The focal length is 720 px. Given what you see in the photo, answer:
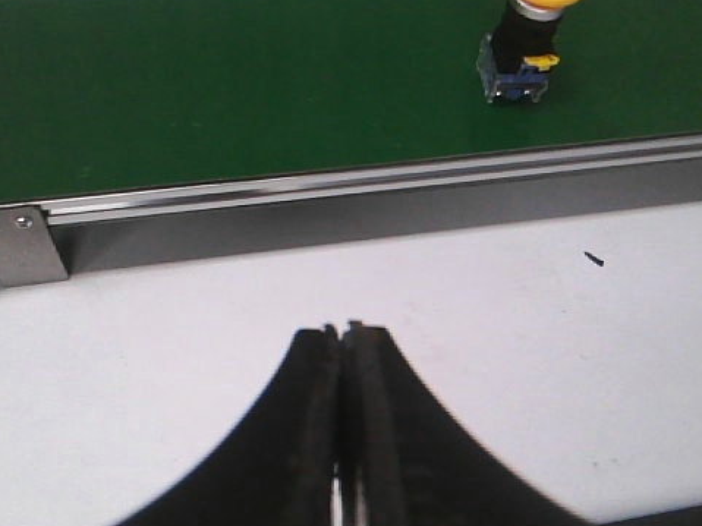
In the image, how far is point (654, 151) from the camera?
39.6 cm

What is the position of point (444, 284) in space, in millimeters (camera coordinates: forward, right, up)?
(414, 54, -12)

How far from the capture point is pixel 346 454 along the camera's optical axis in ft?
0.33

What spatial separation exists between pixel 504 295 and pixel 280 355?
132 millimetres

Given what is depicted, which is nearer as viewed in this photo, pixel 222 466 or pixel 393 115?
pixel 222 466

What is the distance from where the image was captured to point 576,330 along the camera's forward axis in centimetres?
40.7

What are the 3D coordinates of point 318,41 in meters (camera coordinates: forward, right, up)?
(0.406, -0.019, 0.127)

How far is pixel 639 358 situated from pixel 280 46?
26.3cm

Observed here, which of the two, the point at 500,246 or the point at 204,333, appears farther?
the point at 500,246

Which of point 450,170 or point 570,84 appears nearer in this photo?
point 450,170

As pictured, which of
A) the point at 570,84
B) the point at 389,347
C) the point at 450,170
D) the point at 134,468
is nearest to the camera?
the point at 389,347

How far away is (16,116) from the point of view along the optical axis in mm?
359

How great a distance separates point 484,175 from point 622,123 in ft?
0.27

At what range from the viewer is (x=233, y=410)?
1.195ft

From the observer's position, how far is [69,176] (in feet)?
1.12

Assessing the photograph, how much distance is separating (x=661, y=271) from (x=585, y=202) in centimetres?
6.0

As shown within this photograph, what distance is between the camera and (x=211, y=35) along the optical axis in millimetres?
401

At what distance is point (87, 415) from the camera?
0.35 m

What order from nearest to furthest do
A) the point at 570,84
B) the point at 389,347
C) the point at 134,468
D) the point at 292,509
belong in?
the point at 292,509
the point at 389,347
the point at 134,468
the point at 570,84

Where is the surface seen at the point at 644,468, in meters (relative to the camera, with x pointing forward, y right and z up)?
(0.371, 0.146, -0.101)

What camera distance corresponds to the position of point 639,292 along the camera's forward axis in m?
0.42

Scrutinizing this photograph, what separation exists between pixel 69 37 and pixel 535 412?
1.056 ft

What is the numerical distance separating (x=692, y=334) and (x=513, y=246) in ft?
0.35
